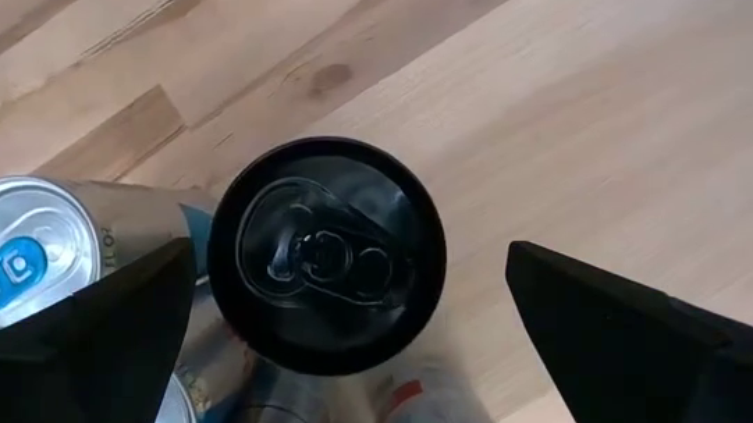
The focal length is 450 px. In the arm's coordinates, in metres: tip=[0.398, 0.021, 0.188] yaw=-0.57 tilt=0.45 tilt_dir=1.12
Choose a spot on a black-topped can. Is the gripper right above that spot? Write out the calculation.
Black-topped can: pixel (326, 251)
Where the gripper would land: (363, 255)
Gap right in the image ≈ -0.009 m
Gap up in the image ≈ 0.001 m
Image right, in the arm's axes = (cos(yaw), sin(yaw)) = (cos(-0.57), sin(-0.57)) = (0.842, -0.540)
Image up, in the arm's axes = (-sin(yaw), cos(yaw)) = (0.540, 0.842)
Move = gap right × image right + gap up × image up = -0.009 × (0.842, -0.540) + 0.001 × (0.540, 0.842) = (-0.007, 0.006) m
New position = tip + move = (0.398, 0.021) + (-0.007, 0.006) = (0.391, 0.027) m
Length of the move = √((-0.007)² + 0.006²) = 0.009 m
Lined up (within 0.02 m)? 0.009 < 0.02, so yes
